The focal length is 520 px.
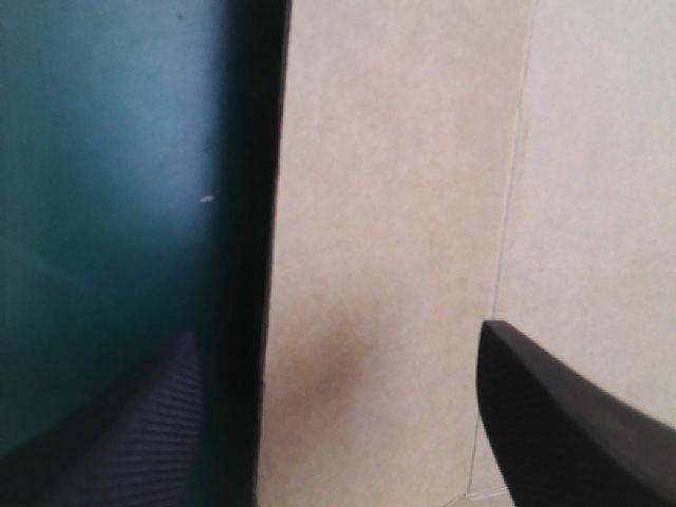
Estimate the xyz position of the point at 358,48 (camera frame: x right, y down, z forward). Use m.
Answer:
(0.006, -0.043, 0.127)

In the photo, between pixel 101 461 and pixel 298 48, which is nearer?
pixel 101 461

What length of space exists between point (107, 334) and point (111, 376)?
0.038ft

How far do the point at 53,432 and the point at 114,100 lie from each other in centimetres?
8.1

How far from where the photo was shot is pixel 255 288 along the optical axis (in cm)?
15.1

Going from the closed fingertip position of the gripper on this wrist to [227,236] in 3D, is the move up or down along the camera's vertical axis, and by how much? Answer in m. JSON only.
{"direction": "up", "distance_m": 0.029}

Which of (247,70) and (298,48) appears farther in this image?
(247,70)

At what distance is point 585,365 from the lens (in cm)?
21.8

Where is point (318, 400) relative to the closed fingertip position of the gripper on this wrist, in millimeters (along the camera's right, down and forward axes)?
(-5, 13, 14)

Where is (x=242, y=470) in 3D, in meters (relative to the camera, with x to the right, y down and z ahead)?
(-0.027, 0.073, 0.158)

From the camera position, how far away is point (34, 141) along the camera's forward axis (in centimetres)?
12.4

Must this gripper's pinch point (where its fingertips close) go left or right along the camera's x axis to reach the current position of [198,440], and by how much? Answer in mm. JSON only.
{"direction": "left", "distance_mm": 31}

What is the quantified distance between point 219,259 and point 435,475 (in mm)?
103

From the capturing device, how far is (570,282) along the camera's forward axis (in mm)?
207

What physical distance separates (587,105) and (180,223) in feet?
0.510

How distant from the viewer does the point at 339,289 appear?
133 mm

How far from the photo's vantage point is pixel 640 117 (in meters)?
0.212

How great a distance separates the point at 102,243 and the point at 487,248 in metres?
0.121

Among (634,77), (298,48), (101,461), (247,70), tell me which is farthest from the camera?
(634,77)

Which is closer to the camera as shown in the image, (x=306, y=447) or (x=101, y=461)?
(x=101, y=461)

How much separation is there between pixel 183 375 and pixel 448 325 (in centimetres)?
9.3

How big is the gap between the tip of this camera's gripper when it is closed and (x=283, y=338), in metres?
0.015

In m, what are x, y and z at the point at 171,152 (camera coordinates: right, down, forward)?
(-0.042, -0.020, 0.137)

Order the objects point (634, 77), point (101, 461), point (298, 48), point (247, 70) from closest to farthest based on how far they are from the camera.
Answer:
point (101, 461), point (298, 48), point (247, 70), point (634, 77)

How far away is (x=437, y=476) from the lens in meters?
0.177

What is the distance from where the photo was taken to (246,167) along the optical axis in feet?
0.477

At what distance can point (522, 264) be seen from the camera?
0.640 feet
